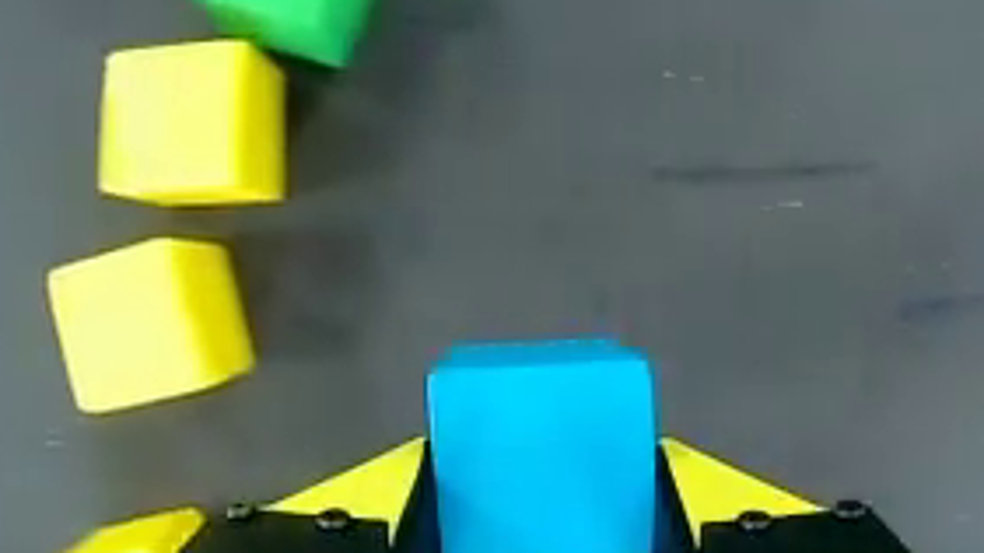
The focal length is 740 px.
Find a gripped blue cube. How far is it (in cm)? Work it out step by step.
Location: (537, 425)
Edge pixels: (435, 458), (653, 458)
Size in pixels = 653 − 435 = 218 px
Real size ≈ 2.9 cm
Depth = focal length × real size ÷ size in pixels = 740 × 2.9 ÷ 218 = 9.8 cm
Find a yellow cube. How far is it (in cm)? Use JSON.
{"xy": [148, 313], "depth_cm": 12.5}
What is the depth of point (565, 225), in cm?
16.6
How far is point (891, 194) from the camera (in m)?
0.175
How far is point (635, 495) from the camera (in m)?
0.095
